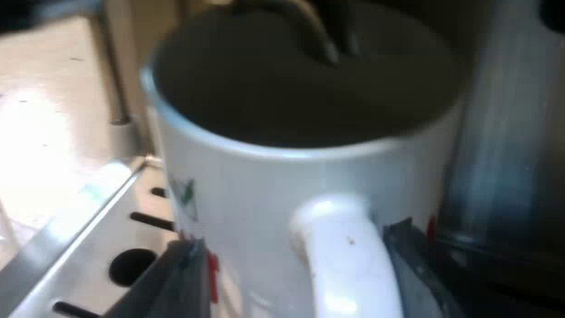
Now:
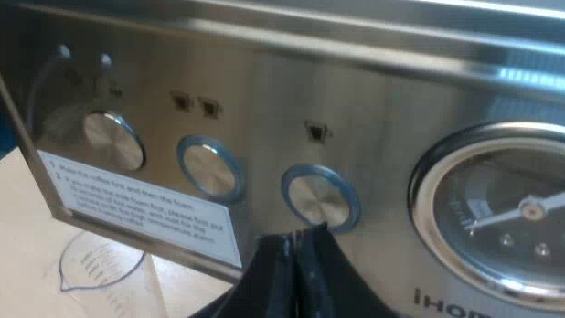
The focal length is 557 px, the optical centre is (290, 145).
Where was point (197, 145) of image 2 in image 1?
out of view
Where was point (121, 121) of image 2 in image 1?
out of view
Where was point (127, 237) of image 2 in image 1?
out of view
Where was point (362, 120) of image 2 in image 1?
out of view
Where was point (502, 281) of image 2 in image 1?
out of view
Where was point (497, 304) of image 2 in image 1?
out of view
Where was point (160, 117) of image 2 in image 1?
out of view
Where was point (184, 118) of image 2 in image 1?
out of view
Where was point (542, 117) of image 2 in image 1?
out of view
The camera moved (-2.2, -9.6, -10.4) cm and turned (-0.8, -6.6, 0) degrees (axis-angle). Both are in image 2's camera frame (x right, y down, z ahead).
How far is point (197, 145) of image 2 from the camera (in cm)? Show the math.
Same point in image 1: out of view, so can't triangulate
Depth by eye: about 13.8 cm
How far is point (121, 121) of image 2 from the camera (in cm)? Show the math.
Same point in image 1: out of view, so can't triangulate
Depth by eye: about 14.6 cm
